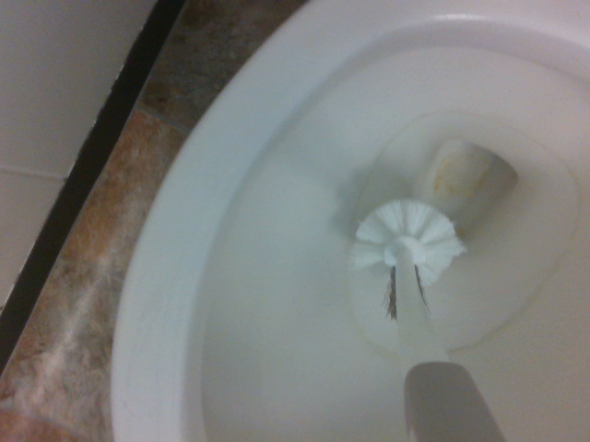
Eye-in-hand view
the spot at (161, 102) depth ... 62.4 cm
dist the spot at (140, 144) to the spot at (173, 131) ... 3.9 cm
viewer distance to the spot at (173, 131) ... 62.0 cm
distance camera to the spot at (140, 144) ... 61.8 cm
